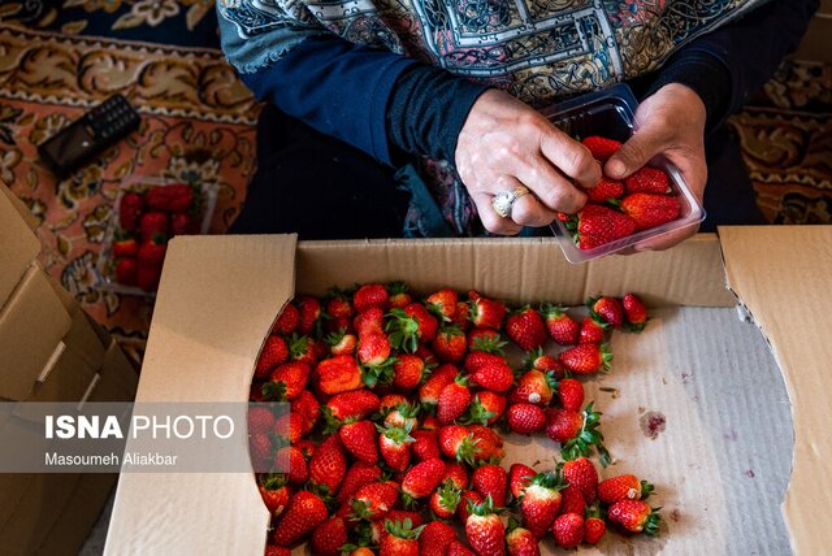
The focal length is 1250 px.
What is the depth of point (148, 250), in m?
1.273
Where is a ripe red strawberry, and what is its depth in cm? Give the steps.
Pixel: (541, 503)
Endpoints: (533, 534), (550, 472)
Apparent size = sqrt((550 - 533)^2 + (534 - 472)^2) = 64 px
Real size ≈ 4.7 cm
Depth = focal length * real size / apparent size = 1250 * 4.7 / 64 = 91.8 cm
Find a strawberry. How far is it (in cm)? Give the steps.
Pixel: (599, 226)
Endpoints: (567, 229), (635, 224)
Apparent size = sqrt((635 - 567)^2 + (229 - 224)^2) = 68 px
Real size ≈ 4.8 cm
Depth = focal length * real size / apparent size = 1250 * 4.8 / 68 = 88.2 cm
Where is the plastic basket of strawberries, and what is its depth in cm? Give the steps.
Pixel: (615, 196)
Endpoints: (593, 94), (635, 243)
Apparent size = sqrt((635 - 593)^2 + (243 - 94)^2) = 155 px
Real size ≈ 11.2 cm
Depth = focal length * real size / apparent size = 1250 * 11.2 / 155 = 90.3 cm
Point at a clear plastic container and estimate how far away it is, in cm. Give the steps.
Pixel: (620, 129)
Endpoints: (589, 94), (645, 238)
Apparent size = sqrt((645 - 589)^2 + (238 - 94)^2) = 155 px
Real size ≈ 11.9 cm
Depth = focal length * real size / apparent size = 1250 * 11.9 / 155 = 96.0 cm
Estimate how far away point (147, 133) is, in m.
1.425
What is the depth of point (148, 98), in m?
1.451
